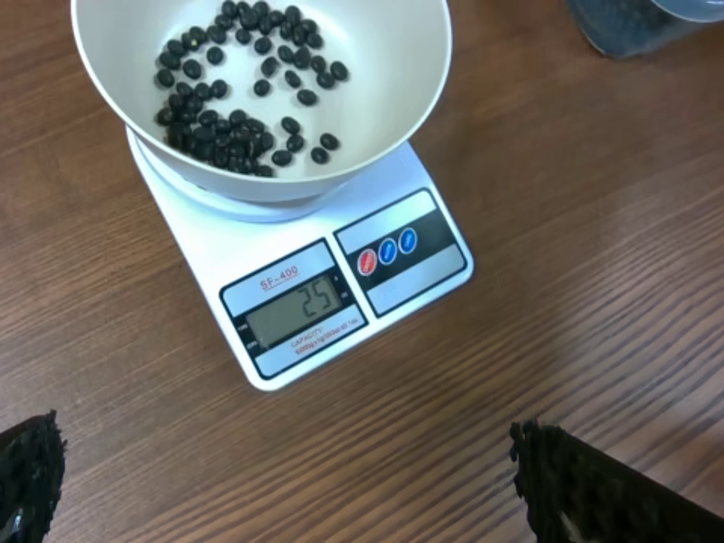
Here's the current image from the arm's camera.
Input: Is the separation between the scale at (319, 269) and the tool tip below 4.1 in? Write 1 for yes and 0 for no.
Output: 0
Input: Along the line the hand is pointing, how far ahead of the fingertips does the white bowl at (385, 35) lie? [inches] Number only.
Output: 8.9
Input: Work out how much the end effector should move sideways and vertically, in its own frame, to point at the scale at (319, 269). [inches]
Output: right by 0.4, down by 1.9
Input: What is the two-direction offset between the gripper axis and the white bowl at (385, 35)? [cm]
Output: right by 4.6, up by 7.1
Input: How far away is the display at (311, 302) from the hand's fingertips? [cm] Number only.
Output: 17.8
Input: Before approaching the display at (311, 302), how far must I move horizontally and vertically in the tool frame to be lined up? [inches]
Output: right by 0.2, down by 2.5
